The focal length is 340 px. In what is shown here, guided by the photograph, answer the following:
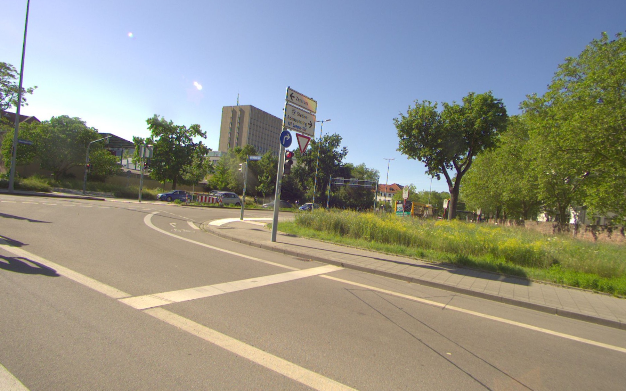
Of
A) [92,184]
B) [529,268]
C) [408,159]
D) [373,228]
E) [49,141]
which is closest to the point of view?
[529,268]

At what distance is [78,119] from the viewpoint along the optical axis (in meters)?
43.5

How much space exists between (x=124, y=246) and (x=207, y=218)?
9.65 metres

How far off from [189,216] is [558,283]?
16.0 metres

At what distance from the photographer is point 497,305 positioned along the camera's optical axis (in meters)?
7.27

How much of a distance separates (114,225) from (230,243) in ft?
14.4

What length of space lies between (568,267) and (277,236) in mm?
9899

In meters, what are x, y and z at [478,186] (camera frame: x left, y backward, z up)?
(-25.72, -53.57, 1.26)

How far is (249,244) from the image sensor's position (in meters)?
11.6

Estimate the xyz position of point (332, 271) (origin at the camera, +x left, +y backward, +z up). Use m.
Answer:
(-0.49, -8.71, -1.87)

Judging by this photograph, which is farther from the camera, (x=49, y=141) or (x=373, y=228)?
(x=49, y=141)

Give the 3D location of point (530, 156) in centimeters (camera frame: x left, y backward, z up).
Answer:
(-2160, -3433, 369)

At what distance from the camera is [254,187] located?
69.9 metres

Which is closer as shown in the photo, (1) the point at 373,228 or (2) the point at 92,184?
(1) the point at 373,228

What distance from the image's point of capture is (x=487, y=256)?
1151 centimetres

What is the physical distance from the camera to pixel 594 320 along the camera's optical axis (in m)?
6.70

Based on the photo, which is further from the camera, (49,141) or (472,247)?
(49,141)

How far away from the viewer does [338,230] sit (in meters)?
15.1

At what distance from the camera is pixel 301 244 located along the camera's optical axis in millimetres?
12258

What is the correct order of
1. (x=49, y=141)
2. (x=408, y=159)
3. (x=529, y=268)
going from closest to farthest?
1. (x=529, y=268)
2. (x=408, y=159)
3. (x=49, y=141)

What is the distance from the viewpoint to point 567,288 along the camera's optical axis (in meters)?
9.22

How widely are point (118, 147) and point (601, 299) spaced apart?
8801cm

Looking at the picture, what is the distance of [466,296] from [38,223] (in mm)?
12211
